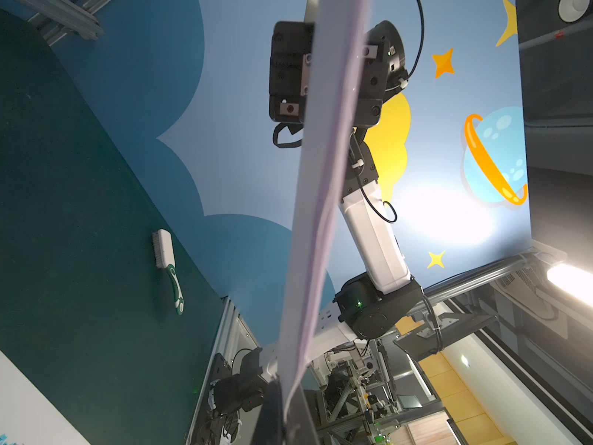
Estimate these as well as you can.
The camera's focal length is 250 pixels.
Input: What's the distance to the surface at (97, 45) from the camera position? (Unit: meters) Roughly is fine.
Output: 0.54
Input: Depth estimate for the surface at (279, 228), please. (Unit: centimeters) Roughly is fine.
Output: 72
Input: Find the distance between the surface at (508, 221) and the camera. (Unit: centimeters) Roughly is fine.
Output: 78
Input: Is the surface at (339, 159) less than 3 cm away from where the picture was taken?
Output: nope
